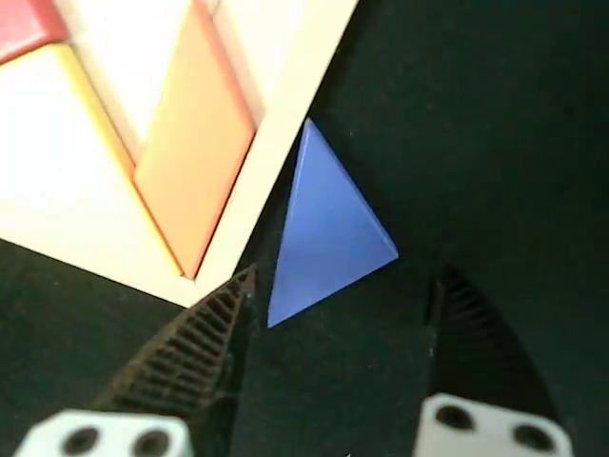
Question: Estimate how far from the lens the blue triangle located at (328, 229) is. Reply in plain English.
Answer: About 12.6 cm.

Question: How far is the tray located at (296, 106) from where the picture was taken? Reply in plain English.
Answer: Depth: 11.2 cm.

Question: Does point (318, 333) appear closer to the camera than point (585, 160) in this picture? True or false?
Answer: false

